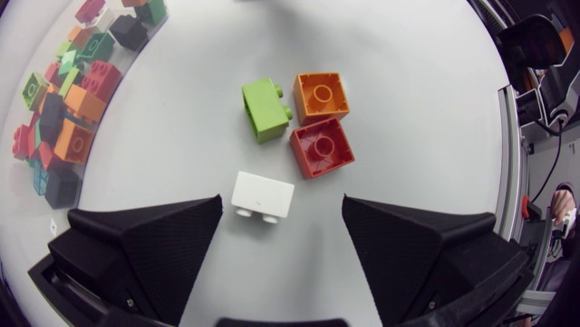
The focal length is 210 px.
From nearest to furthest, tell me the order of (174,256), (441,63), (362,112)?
(174,256), (362,112), (441,63)

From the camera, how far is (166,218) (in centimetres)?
5.8

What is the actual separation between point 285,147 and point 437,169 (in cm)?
15.1

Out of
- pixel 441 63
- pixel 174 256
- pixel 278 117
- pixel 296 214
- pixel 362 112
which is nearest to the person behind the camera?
pixel 174 256

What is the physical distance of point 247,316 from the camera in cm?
11.7

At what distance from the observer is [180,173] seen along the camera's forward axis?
0.442 feet

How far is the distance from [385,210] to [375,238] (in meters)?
0.014

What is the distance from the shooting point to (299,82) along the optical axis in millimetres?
132

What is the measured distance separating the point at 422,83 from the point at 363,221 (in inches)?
7.12

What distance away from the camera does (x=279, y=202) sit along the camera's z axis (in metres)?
0.109

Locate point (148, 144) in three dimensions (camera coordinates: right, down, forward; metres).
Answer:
(-0.104, -0.003, 0.136)

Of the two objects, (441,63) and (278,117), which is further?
(441,63)

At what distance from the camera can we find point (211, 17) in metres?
0.165

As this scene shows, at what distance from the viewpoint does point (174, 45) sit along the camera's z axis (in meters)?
0.155

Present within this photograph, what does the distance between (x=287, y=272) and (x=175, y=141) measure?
0.126 meters

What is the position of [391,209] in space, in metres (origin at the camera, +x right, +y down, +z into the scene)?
(0.042, 0.023, 0.068)

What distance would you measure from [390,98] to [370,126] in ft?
0.129

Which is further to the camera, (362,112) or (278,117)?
(362,112)

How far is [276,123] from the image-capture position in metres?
0.117

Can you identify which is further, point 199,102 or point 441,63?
point 441,63

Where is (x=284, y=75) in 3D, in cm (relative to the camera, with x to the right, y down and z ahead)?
(0.2, -5.8, 15.8)

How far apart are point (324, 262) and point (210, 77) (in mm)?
167

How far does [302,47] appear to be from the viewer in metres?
0.166
